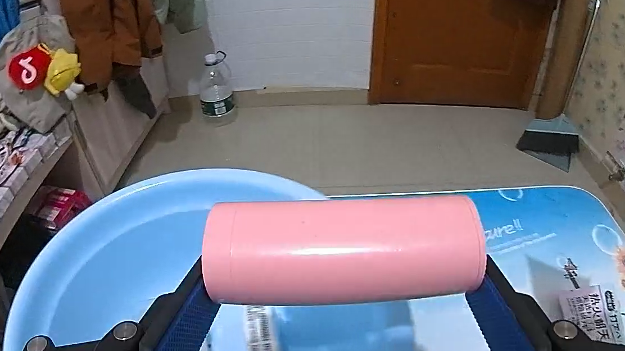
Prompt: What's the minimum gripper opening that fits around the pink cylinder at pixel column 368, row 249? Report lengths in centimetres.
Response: 3.1

